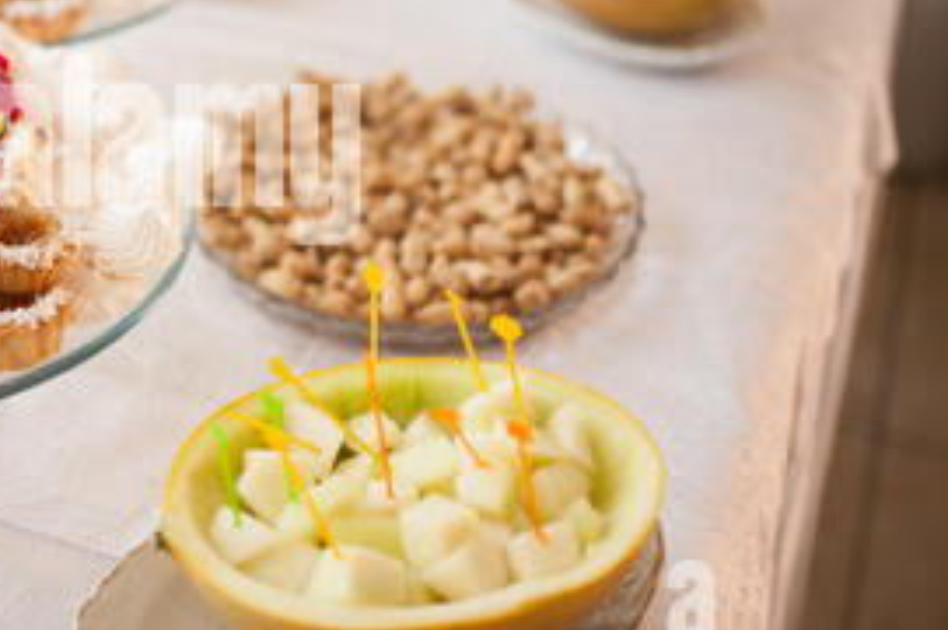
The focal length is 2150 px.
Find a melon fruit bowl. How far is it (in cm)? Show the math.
Position in the image: (418, 533)
Edges: (162, 537), (659, 502)
Size in the image = sqrt((659 - 162)**2 + (537 - 502)**2) = 498 px
True size ~ 19.4 cm
Distance from the camera = focal length * true size / size in the image = 2150 * 19.4 / 498 = 83.8 cm
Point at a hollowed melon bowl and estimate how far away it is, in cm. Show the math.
Position in the image: (432, 621)
Edges: (176, 561), (659, 509)
Size in the image = sqrt((659 - 176)**2 + (561 - 509)**2) = 486 px
True size ~ 18.5 cm
Distance from the camera = focal length * true size / size in the image = 2150 * 18.5 / 486 = 81.8 cm
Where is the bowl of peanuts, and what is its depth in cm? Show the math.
Position in the image: (414, 208)
Edges: (208, 197), (641, 222)
Size in the image = sqrt((641 - 208)**2 + (222 - 197)**2) = 434 px
True size ~ 23.0 cm
Distance from the camera = focal length * true size / size in the image = 2150 * 23.0 / 434 = 113.9 cm
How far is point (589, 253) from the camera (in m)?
1.106
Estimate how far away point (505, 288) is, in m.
1.079
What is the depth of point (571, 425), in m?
0.880
